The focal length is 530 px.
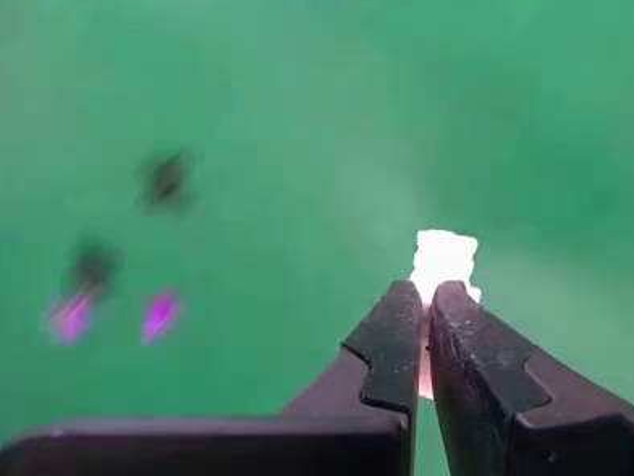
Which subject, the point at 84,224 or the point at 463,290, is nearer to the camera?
the point at 463,290

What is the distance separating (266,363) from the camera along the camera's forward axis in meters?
0.261

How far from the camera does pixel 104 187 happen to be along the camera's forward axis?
0.946 ft

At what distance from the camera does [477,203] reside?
204 mm

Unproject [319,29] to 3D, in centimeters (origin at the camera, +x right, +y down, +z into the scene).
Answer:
(0.1, -8.8, 22.2)

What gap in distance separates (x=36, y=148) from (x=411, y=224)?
0.216m

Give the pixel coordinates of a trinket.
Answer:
[443,258]

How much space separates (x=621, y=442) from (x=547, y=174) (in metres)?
0.173

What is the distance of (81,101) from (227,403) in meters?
0.173

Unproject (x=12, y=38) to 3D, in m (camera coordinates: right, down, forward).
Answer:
(-0.163, -0.108, 0.301)

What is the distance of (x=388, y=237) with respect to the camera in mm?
223

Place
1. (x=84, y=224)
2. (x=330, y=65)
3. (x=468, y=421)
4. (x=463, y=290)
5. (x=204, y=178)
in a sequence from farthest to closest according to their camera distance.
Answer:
(x=84, y=224), (x=204, y=178), (x=330, y=65), (x=463, y=290), (x=468, y=421)

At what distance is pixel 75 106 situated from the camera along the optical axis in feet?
0.948

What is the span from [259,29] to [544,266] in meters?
0.158

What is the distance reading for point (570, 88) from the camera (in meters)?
0.182

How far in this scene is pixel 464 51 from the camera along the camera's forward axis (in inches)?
7.75

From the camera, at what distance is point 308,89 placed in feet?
0.751
